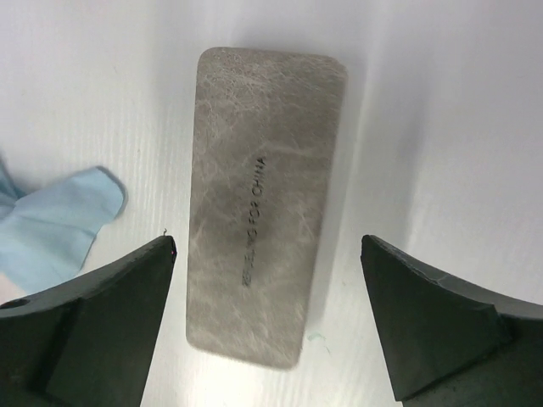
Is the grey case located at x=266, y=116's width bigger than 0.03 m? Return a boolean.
true
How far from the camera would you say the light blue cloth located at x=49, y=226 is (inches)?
8.1 in
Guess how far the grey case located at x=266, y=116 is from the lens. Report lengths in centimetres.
14.5 cm
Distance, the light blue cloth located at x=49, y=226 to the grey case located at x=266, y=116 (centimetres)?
15.8 cm
